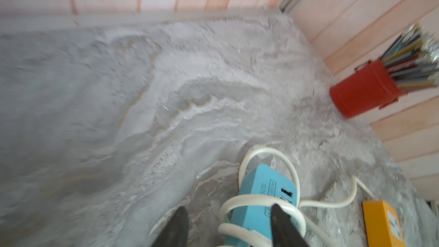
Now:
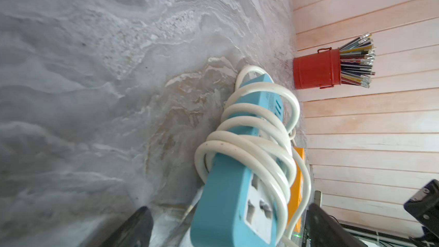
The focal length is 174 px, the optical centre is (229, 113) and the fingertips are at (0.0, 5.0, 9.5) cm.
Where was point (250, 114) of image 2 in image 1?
[232, 240]
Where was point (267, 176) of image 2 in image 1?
out of view
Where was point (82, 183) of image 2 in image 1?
out of view
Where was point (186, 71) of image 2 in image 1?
[171, 205]
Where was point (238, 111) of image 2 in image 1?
[223, 234]
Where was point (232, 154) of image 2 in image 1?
out of view
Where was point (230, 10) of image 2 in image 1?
[216, 112]
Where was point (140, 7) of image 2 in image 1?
[118, 182]
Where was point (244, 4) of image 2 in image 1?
[233, 93]
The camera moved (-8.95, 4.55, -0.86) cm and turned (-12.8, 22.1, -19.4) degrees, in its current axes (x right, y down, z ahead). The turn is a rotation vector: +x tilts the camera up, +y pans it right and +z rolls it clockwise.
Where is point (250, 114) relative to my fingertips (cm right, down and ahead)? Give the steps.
In image 1: (232, 240)
Lens distortion: small
With the camera's turn undone = (232, 240) rotated by (12.8, -22.1, 19.4) degrees = (130, 181)
Shift in x = 130 - 250 = -120 px
Pixels from centre = 130 - 229 = -99 px
Depth = (focal length * move right - pixels from centre * move ahead) / shift = (174 * (-8.95) - (-99) * (-0.86)) / (-120) = (-1557.3 - 85.14) / (-120) = -1642.44 / (-120) = 13.7 cm
Right of the camera = (x - centre x) * depth / focal length = (250 - 229) * 13.7 / 174 = 1.7 cm
Down from the camera = (y - centre y) * depth / focal length = (114 - 113) * 13.7 / 174 = 0.1 cm
Offset = (right, down, depth) - fingertips = (1.7, 0.1, 13.7) - (0.0, 5.0, 9.5) = (1.7, -4.9, 4.2) cm
Between the fingers? no
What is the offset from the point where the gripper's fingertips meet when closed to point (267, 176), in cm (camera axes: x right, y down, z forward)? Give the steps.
In image 1: out of view, so can't triangulate
Estimated depth: about 9.5 cm
Right of the camera: about 2.1 cm
Down from the camera: about 3.2 cm
Offset = (right, down, depth) - fingertips = (2.1, 3.2, 9.5) - (0.0, 5.0, 9.5) = (2.1, -1.8, 0.0) cm
Between the fingers? maybe
